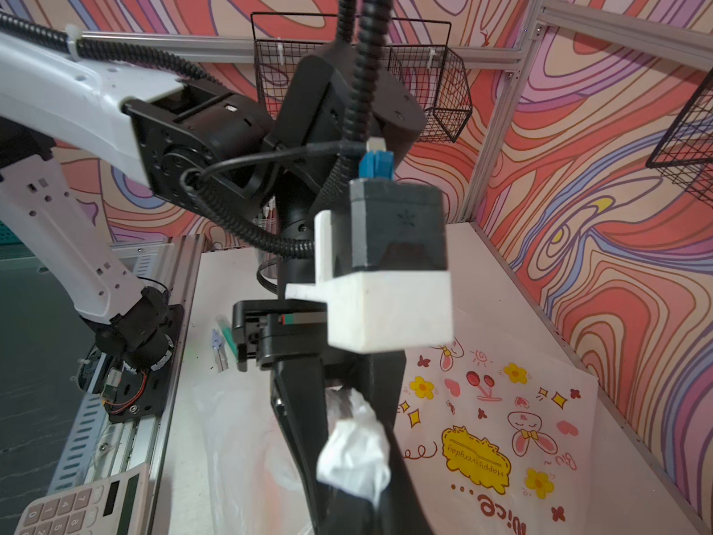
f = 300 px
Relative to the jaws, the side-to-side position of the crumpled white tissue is 0.5 cm to the left.
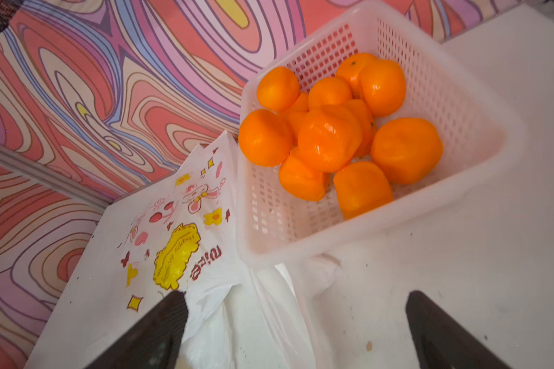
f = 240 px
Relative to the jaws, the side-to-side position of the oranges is 3.9 cm to the right.
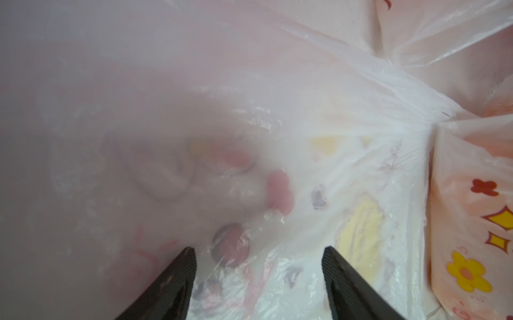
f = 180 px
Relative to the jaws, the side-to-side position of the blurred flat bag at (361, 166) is 9.0 cm to the right.
